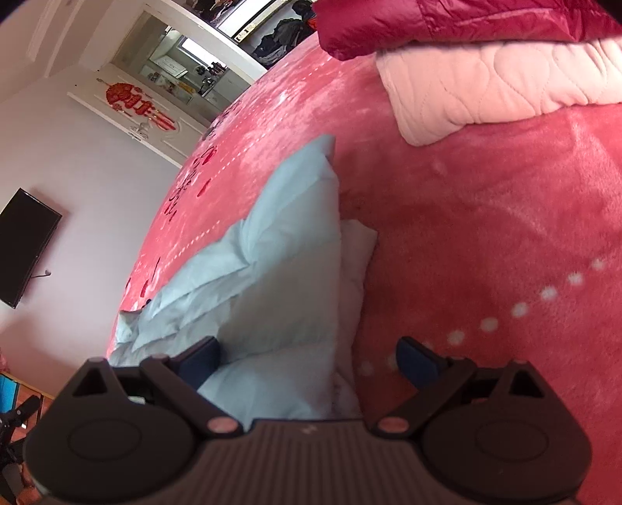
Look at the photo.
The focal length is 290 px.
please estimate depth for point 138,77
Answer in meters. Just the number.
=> 2.1
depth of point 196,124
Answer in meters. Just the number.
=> 2.6
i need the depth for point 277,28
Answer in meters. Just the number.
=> 1.8
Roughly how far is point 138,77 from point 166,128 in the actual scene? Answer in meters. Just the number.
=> 0.8
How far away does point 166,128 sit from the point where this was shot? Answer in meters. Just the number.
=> 2.3
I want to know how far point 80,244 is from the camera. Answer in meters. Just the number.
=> 1.4
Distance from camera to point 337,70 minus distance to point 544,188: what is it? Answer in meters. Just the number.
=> 0.3
